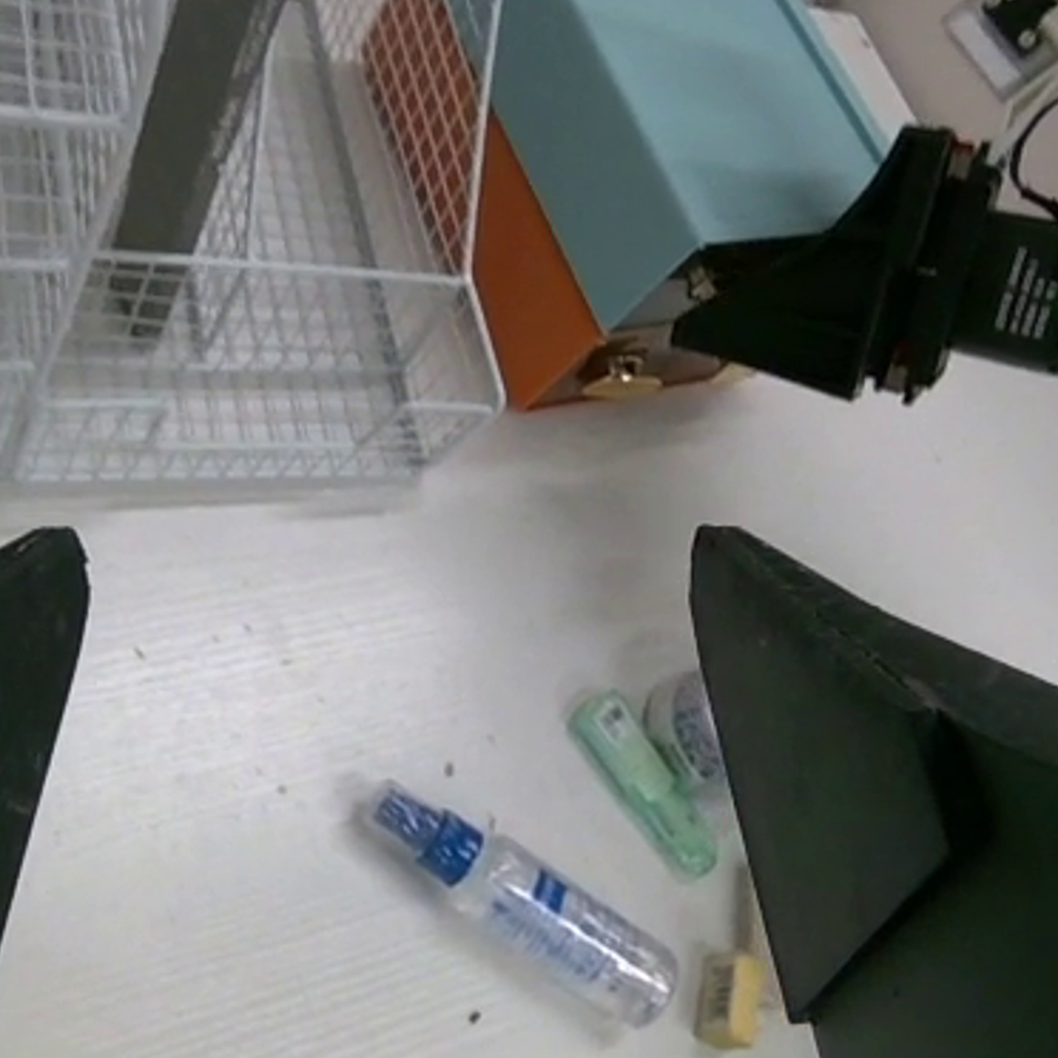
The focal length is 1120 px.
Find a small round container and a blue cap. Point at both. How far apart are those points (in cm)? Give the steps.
Small round container: at (686, 726), depth ≈ 47.2 cm
Blue cap: at (430, 837), depth ≈ 40.7 cm
Difference in the image plane ≈ 11.2 cm
Depth difference = 47.2 - 40.7 = 6.5 cm
Straight-line distance = sqrt(difference in the image plane^2 + depth difference^2) = sqrt(11.2^2 + 6.5^2) = 12.9 cm
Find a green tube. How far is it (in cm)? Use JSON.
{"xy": [644, 780], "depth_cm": 46.8}
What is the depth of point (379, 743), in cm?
43.8
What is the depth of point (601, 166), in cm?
46.8
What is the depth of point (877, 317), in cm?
40.6
